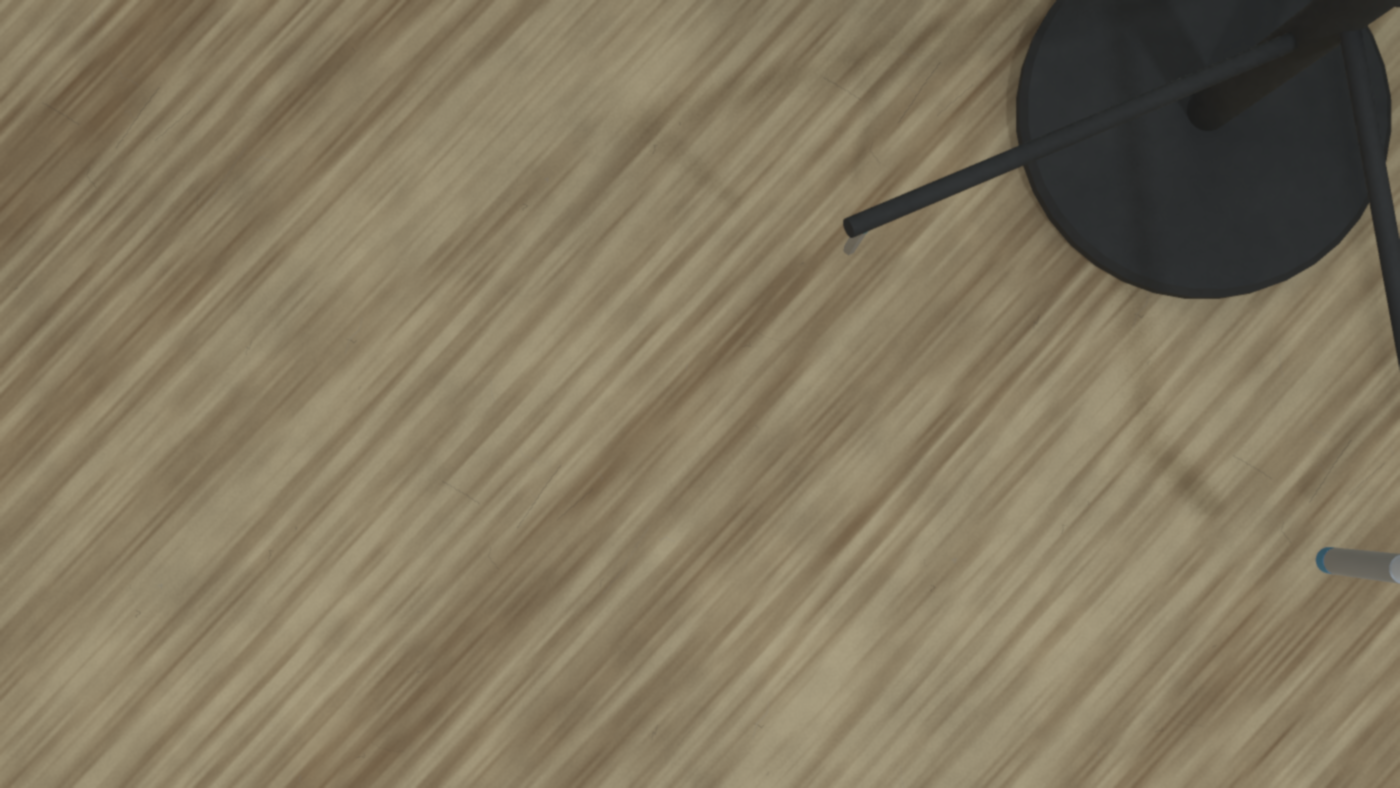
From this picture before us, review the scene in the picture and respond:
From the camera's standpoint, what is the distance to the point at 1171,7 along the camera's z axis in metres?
0.677

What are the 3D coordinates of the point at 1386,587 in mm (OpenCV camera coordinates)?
(280, 79, 678)

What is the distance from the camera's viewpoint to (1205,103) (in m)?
0.651

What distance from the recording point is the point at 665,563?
0.679 metres

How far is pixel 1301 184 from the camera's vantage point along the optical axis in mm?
673

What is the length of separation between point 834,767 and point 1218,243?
26.3cm

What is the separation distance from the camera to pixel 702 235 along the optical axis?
68.6cm

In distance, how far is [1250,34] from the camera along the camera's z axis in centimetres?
67.7

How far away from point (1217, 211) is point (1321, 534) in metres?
0.139

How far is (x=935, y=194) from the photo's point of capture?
0.513 meters

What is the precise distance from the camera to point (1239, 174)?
26.51 inches

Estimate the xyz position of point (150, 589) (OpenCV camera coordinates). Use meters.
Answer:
(-0.224, 0.080, 0.679)

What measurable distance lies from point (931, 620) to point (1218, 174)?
0.705 ft

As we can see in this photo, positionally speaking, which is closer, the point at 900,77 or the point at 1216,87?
the point at 1216,87

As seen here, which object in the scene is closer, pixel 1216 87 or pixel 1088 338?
pixel 1216 87

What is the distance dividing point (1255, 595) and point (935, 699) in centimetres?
13.7

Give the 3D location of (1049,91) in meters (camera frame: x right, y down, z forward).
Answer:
(0.142, -0.123, 0.675)

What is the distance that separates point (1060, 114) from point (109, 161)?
1.284 feet

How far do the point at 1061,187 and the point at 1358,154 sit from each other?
0.398 feet

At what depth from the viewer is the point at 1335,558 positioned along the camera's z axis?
0.581m
